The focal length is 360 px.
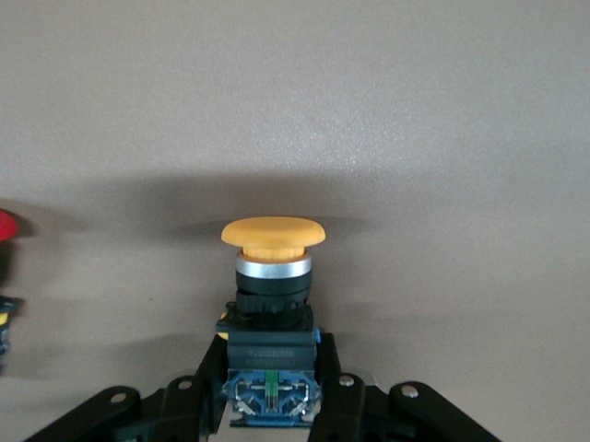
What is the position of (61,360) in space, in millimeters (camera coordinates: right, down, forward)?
(-106, 62, 159)

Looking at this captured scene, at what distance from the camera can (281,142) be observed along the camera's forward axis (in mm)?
149

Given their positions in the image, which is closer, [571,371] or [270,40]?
[270,40]

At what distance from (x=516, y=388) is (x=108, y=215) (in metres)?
0.202

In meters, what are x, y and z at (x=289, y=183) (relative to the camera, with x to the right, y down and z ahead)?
(-0.003, -0.016, 0.152)

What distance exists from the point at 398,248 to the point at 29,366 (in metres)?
0.173

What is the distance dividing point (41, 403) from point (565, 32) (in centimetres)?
27.9

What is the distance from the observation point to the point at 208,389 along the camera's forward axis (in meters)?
0.122

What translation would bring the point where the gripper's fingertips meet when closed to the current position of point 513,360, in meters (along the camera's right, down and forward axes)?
(0.112, 0.005, 0.001)

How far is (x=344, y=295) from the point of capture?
15.9 centimetres

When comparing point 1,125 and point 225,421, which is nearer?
point 1,125

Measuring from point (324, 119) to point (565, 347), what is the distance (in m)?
0.153

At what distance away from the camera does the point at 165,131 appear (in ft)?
0.484

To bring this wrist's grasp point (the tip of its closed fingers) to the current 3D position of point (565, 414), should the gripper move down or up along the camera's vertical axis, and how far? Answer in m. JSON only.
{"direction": "down", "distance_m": 0.032}

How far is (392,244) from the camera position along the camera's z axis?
0.156 m

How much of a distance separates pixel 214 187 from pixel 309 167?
0.135 ft

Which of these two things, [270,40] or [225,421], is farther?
[225,421]

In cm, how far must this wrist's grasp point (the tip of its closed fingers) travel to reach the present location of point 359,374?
4.1

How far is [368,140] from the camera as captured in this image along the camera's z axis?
150mm

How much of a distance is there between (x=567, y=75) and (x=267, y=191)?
13.5cm

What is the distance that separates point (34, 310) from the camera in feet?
0.511

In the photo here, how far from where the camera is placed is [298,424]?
14.1cm

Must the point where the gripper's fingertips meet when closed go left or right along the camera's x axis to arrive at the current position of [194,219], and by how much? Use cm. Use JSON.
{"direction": "left", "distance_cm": 3.3}

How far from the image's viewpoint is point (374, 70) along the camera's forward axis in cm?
14.6

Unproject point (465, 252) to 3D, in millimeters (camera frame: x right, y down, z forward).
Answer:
(74, 13, 157)
